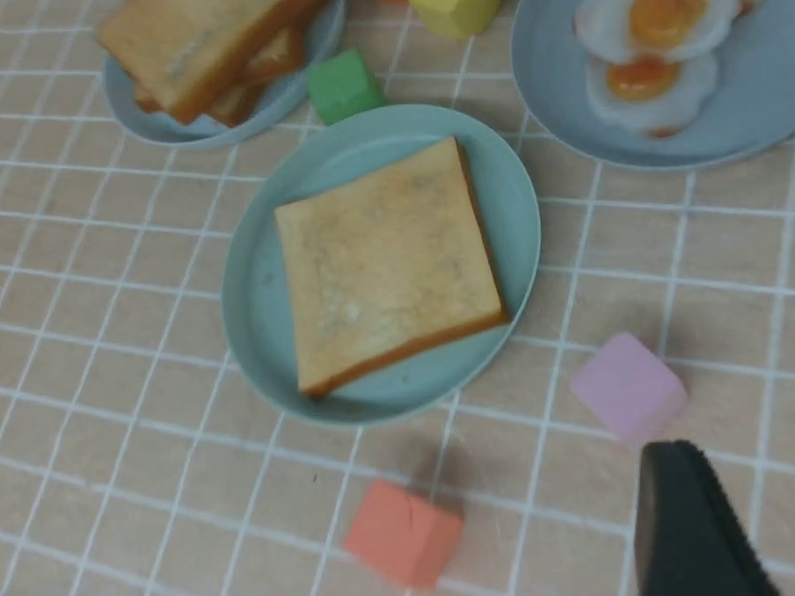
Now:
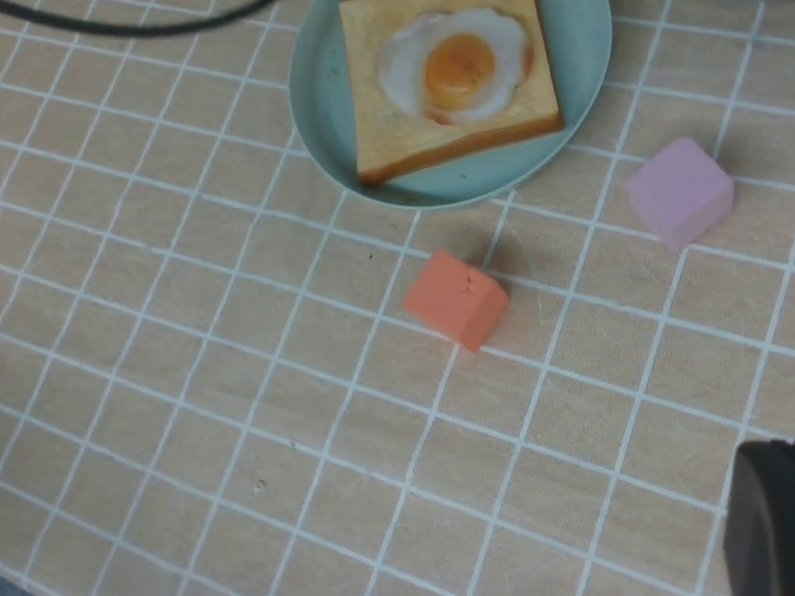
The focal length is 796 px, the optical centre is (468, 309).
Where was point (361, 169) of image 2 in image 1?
[301, 384]
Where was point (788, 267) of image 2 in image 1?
[759, 462]
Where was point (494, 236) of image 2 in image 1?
[442, 445]
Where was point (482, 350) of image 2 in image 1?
[439, 584]
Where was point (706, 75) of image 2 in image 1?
[644, 252]
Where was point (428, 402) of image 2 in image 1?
out of view
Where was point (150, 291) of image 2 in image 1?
[91, 533]
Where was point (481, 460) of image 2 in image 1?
out of view
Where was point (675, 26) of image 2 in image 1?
[606, 203]
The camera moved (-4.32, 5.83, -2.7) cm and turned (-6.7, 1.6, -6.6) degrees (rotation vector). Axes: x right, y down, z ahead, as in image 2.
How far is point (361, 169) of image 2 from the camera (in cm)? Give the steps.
Same point in image 1: (301, 384)
Lens distortion: small
Corrected for the turn = (301, 384) rotated by (6.7, -1.6, 6.6) degrees = (276, 270)
Disparity in y = 270 - 169 = 101 px
Pixels from centre = 270 - 309 = -39 px
Depth = (focal length * move down - pixels from centre * move ahead) / disparity = (796 * 5.83 - (-39) * (-2.7)) / 101 = (4640.68 - 105.3) / 101 = 4535.38 / 101 = 44.9 cm
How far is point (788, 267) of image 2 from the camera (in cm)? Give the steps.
Same point in image 1: (759, 462)
Lens distortion: small
Corrected for the turn = (759, 462) rotated by (6.7, -1.6, 6.6) degrees = (716, 397)
Disparity in y = 397 - 267 = 130 px
Pixels from centre = 397 - 309 = 88 px
Depth = (focal length * move down - pixels from centre * move ahead) / disparity = (796 * 5.83 - 88 * (-2.7)) / 130 = (4640.68 - (-237.6)) / 130 = 4878.28 / 130 = 37.5 cm
